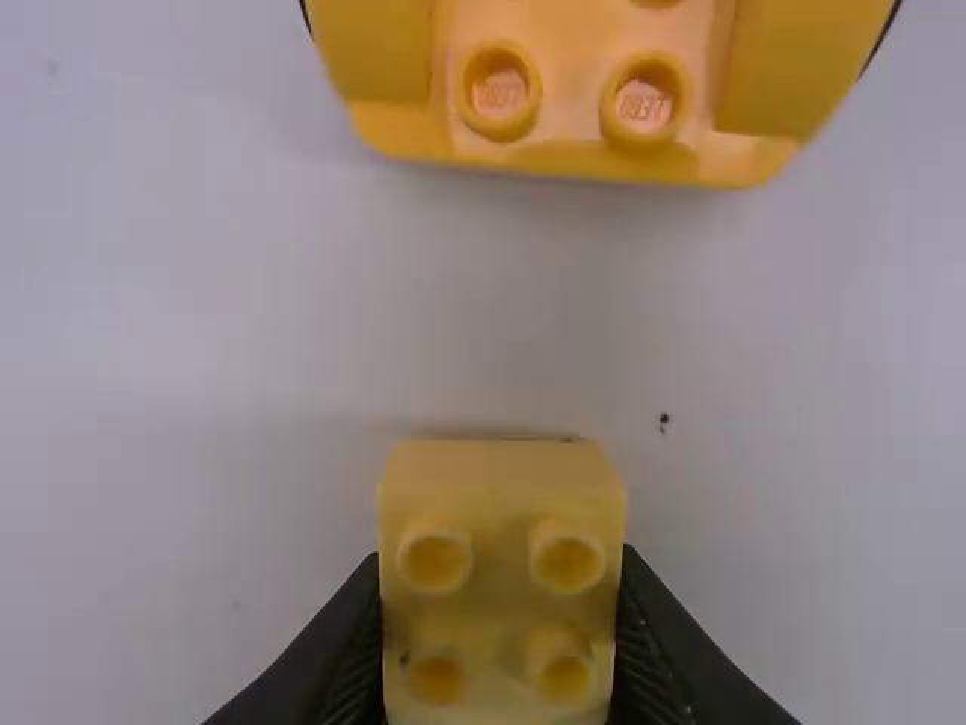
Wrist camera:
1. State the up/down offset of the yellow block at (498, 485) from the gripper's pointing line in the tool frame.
0.026 m up.
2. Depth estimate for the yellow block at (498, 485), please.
Approx. 0.075 m.
